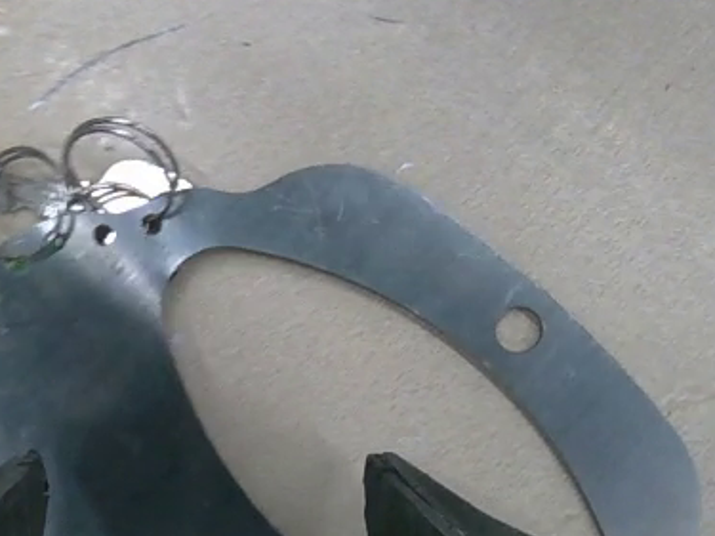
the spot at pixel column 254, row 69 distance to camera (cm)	17
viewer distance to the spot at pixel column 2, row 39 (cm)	17
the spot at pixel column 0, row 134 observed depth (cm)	17
